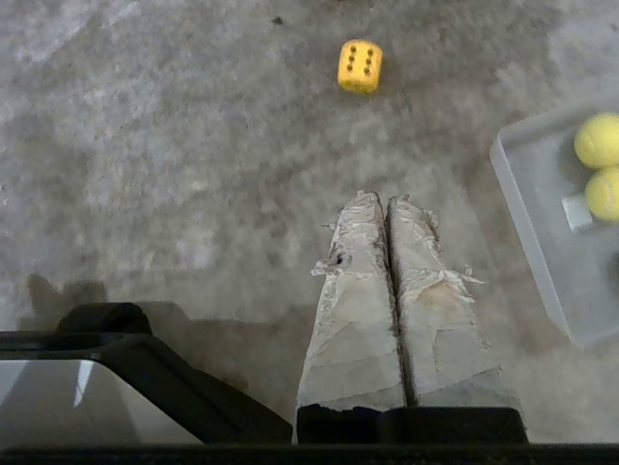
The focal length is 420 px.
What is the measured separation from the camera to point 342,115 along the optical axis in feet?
1.842

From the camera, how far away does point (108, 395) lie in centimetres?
35.8

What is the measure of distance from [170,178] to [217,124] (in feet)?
0.330

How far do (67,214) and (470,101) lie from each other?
58.4 centimetres

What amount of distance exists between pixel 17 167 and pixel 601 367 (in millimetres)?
861

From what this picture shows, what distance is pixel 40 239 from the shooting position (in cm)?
62.9

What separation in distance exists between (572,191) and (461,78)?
0.690 ft

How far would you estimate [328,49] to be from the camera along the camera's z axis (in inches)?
22.15

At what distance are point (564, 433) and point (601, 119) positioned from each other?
0.412m

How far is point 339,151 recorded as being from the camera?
563 mm

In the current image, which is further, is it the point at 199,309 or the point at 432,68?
the point at 199,309

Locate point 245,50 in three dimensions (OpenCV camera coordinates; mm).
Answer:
(-86, -251, 580)

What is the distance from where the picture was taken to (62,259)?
0.625m

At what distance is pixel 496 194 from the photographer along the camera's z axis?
0.533 m

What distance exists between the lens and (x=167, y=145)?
0.599 metres

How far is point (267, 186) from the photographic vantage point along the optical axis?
0.579 m

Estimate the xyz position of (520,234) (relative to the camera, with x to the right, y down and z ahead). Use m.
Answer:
(0.280, 0.002, 0.528)

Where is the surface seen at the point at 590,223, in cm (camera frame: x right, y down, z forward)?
(37.1, -1.3, 51.2)

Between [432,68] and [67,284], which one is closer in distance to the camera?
[432,68]

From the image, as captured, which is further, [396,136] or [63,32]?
[63,32]

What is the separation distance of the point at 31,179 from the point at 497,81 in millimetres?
665
